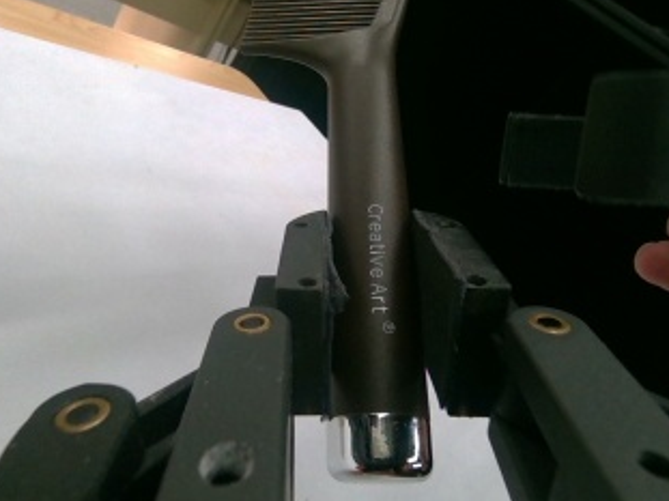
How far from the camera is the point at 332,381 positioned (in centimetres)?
8.3

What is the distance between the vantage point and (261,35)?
0.13 meters

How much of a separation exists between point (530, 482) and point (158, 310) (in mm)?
167

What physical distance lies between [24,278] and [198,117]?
0.681ft

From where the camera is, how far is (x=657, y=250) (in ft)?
0.53

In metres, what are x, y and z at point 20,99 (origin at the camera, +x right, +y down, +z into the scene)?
(-0.164, -0.079, 0.237)

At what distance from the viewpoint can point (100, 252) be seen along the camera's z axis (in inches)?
7.82

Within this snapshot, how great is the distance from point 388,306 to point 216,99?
0.34 meters

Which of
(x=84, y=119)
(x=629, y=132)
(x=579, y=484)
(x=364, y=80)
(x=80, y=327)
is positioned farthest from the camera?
(x=84, y=119)

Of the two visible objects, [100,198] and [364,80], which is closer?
[364,80]

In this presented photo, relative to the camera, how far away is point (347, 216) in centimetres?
9.3

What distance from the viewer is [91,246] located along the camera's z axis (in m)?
0.20

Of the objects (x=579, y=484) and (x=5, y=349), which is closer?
(x=579, y=484)

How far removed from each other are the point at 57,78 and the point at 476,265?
28.9cm

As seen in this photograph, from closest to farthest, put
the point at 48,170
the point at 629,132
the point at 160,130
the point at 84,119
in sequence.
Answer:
the point at 629,132
the point at 48,170
the point at 84,119
the point at 160,130

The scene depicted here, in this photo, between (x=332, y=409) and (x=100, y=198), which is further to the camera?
(x=100, y=198)

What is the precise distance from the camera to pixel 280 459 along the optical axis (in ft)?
0.15

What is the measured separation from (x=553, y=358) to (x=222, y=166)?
0.923ft

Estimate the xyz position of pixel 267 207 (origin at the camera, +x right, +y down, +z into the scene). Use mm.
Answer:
(-45, -29, 312)

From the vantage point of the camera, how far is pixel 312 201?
1.173 ft

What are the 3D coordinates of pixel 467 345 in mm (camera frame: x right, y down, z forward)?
(21, 15, 75)

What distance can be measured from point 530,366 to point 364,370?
28 mm

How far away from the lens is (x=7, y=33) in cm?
27.1
